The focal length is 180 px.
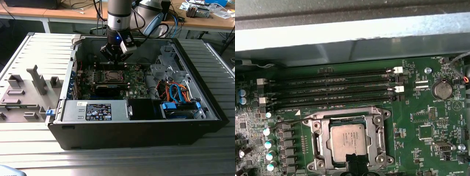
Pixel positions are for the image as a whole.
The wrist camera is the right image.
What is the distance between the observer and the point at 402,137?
0.216 metres

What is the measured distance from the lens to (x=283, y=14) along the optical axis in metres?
0.060

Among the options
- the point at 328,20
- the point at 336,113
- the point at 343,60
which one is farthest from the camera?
the point at 336,113

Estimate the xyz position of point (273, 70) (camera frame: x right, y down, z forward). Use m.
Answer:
(-0.091, -0.021, 0.206)

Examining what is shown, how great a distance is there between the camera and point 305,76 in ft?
0.680

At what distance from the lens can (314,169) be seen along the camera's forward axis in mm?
210

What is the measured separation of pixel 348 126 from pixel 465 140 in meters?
0.142

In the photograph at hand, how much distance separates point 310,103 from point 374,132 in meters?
0.080

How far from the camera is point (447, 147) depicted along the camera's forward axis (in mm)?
206

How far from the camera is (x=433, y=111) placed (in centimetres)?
21.7

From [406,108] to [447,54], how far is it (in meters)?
0.075

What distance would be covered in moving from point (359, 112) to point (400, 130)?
0.053 meters

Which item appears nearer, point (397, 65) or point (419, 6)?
point (419, 6)

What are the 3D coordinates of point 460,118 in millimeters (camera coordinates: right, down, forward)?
(129, 36, 219)

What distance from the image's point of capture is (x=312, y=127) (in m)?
0.206

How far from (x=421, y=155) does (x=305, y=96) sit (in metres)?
0.154

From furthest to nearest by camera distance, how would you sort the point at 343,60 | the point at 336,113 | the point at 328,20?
the point at 336,113, the point at 343,60, the point at 328,20

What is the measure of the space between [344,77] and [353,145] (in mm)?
78

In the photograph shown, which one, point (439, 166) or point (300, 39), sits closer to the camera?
point (300, 39)

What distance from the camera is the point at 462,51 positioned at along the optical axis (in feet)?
0.672

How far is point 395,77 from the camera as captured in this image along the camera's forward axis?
201mm

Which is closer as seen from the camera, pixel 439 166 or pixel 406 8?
pixel 406 8

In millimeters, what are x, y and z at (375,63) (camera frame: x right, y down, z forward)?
(26, -28, 210)
